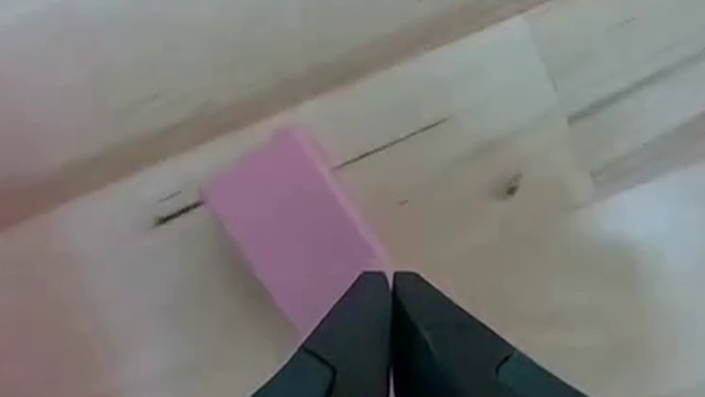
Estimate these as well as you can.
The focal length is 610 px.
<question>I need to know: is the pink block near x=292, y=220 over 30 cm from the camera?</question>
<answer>No.</answer>
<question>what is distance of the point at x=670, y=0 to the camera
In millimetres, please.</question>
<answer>130 mm.</answer>
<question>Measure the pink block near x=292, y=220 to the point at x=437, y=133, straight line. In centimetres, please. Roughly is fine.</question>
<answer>4 cm.</answer>
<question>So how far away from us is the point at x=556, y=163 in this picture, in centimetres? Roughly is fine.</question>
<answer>13 cm.</answer>
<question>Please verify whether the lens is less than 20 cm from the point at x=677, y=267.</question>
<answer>Yes.</answer>
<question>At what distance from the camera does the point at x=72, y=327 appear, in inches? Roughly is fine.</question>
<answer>5 in.</answer>
